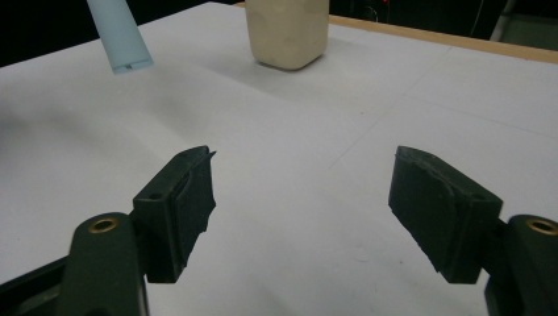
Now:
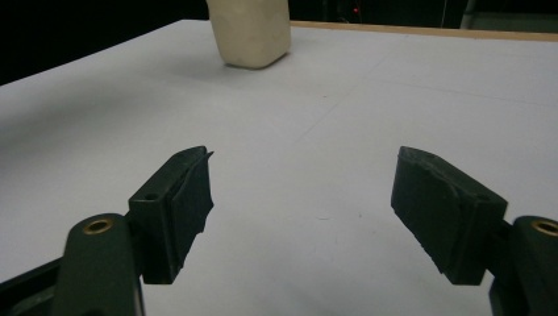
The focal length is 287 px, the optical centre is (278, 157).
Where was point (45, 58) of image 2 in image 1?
[66, 30]
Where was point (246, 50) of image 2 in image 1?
[281, 51]
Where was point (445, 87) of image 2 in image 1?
[495, 117]
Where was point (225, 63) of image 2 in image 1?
[256, 61]
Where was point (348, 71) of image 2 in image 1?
[387, 85]
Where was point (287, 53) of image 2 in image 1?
[322, 55]
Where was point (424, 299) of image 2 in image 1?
out of view
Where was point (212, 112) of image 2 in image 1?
[242, 118]
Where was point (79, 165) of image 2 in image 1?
[103, 164]
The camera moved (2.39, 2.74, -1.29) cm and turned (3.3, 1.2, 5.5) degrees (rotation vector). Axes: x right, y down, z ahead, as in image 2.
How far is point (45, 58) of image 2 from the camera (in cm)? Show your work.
Match in image 1: (66, 30)
Lens distortion: small
Corrected for the turn = (66, 30) rotated by (-3.3, -1.2, -5.5) degrees = (51, 68)
Parallax in y = 68 − 58 = 10 px
Pixels from centre = 68 − 157 = -89 px
Depth = (focal length × move down − pixels from centre × move ahead) ÷ parallax = (287 × 2.74 − (-89) × (-1.29)) ÷ 10 = (786.38 − 114.81) ÷ 10 = 671.57 ÷ 10 = 67.2 cm
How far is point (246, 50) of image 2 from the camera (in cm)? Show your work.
Match in image 1: (281, 51)
Lens distortion: small
Corrected for the turn = (281, 51) rotated by (-3.3, -1.2, -5.5) degrees = (266, 70)
Parallax in x = 266 − 246 = 20 px
Pixels from centre = 266 − 278 = -12 px
Depth = (focal length × move right − pixels from centre × move ahead) ÷ parallax = (287 × 2.39 − (-12) × (-1.29)) ÷ 20 = (685.93 − 15.48) ÷ 20 = 670.45 ÷ 20 = 33.5 cm
